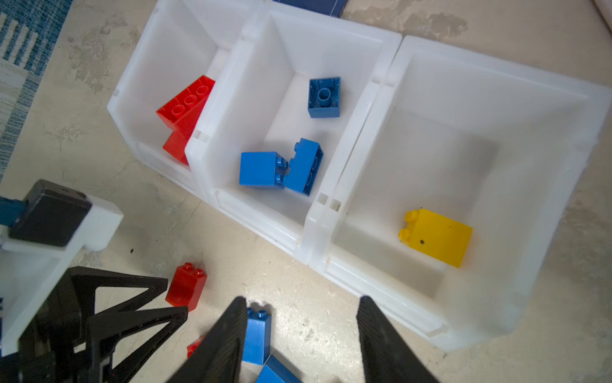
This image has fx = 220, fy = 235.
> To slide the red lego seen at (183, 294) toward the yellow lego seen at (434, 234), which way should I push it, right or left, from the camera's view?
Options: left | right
right
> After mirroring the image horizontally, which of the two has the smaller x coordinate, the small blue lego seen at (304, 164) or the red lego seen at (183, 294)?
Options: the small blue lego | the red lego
the small blue lego
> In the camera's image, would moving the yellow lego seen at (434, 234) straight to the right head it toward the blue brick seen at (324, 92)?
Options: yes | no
no
